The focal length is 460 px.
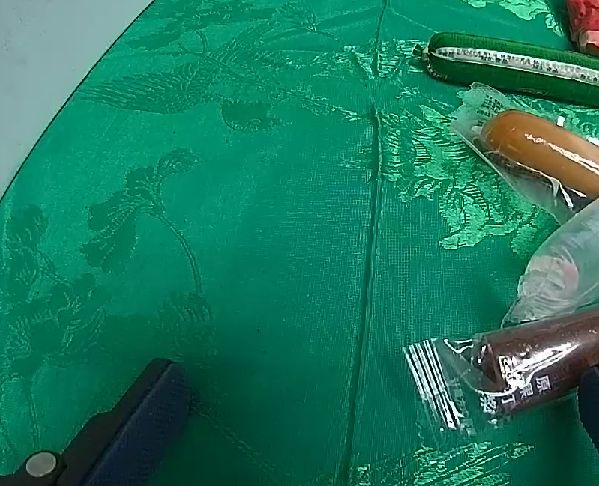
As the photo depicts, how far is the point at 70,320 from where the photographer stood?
13.6 centimetres

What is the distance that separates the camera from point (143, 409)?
0.308 feet

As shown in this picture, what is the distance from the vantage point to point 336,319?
131mm

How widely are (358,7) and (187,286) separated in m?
0.193

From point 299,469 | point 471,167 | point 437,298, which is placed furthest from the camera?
point 471,167

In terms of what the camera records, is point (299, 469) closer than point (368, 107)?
Yes

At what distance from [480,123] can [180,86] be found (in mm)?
134

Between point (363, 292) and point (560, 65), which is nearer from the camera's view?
point (363, 292)

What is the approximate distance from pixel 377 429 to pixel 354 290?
0.042 metres

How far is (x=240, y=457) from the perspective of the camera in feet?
0.359

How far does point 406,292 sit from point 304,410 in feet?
0.152

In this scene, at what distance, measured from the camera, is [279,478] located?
0.106 m

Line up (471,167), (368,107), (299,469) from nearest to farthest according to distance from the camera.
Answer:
(299,469) → (471,167) → (368,107)

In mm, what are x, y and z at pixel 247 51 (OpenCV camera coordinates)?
(-29, -95, 218)

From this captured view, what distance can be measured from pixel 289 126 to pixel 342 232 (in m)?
0.057

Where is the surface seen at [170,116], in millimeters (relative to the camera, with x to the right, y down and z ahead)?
(-57, -54, 190)

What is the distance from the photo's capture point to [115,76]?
0.214 metres

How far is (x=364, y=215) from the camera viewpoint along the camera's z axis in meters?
0.152

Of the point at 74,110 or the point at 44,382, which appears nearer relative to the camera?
the point at 44,382

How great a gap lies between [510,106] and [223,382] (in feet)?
0.503

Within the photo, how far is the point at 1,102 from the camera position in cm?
15.8

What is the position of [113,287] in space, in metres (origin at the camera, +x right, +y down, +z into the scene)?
(-0.061, 0.014, 0.142)

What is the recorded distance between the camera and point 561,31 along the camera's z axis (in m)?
0.230
